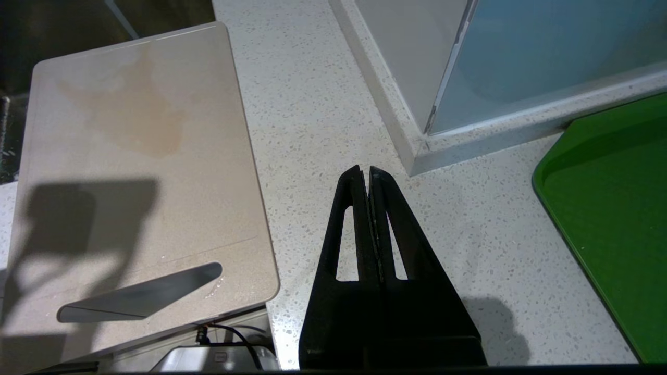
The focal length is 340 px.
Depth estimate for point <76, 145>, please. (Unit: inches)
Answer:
15.5
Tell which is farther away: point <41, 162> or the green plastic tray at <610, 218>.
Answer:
point <41, 162>
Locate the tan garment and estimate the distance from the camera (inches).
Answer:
Tan garment not found
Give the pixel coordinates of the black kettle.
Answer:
No black kettle visible
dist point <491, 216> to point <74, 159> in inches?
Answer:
18.5
